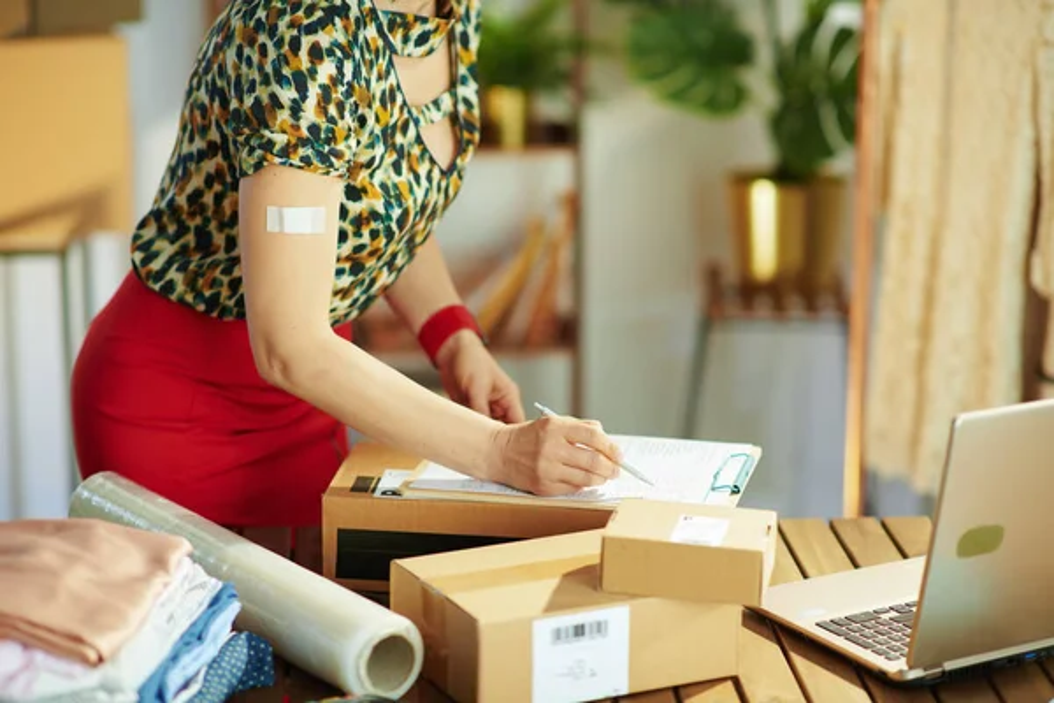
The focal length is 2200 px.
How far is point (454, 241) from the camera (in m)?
4.089
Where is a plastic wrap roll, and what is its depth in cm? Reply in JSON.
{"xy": [278, 596], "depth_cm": 164.8}
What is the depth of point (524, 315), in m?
3.909
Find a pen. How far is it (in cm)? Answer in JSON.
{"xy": [620, 464], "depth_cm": 180.4}
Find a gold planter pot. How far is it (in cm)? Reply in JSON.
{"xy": [787, 231], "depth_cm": 375.3}
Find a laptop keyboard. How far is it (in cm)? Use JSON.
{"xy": [877, 630], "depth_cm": 173.2}
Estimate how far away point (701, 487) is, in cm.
181.0
